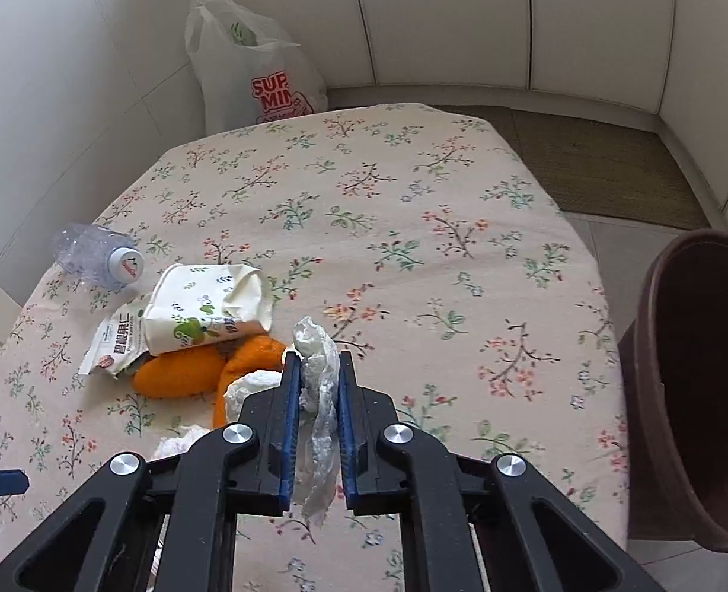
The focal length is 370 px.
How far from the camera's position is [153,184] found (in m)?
0.413

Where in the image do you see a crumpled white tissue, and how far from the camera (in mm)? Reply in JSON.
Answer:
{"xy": [318, 362], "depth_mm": 111}

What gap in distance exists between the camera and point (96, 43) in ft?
1.379

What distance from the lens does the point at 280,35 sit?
26.52 inches

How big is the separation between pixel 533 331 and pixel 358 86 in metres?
0.858

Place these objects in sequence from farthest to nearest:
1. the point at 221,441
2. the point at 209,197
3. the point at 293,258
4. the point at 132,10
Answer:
the point at 132,10 → the point at 209,197 → the point at 293,258 → the point at 221,441

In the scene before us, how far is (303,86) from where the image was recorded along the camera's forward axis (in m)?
0.753

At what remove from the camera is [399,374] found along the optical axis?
0.224 m

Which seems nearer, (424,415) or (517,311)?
(424,415)

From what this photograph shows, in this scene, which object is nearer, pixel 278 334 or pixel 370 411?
pixel 370 411

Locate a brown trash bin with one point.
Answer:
(718,391)

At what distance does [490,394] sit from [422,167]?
226 mm

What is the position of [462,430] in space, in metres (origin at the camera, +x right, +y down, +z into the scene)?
(0.058, 0.078, 0.198)

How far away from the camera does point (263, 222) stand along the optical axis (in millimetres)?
323

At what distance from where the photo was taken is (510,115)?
82.4cm

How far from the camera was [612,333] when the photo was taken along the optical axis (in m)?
0.218

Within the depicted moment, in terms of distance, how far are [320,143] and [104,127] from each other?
0.473 metres

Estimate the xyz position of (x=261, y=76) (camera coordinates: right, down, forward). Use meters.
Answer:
(-0.212, -0.479, 0.671)

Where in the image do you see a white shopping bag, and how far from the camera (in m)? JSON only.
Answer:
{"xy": [255, 65], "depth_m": 0.650}

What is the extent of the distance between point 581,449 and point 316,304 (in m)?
0.207
